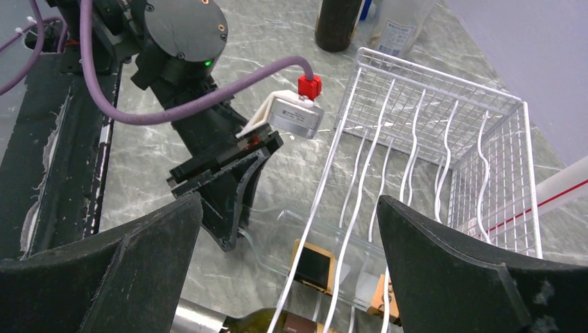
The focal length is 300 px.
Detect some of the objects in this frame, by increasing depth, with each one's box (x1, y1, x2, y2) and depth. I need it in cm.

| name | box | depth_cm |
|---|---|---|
| white cylinder | [536, 156, 588, 215] | 24.9 |
| clear glass bottle | [239, 206, 386, 311] | 37.7 |
| white wire dish rack | [297, 48, 542, 328] | 47.8 |
| translucent plastic bottle | [368, 0, 437, 58] | 50.0 |
| black bottle | [315, 0, 363, 52] | 53.3 |

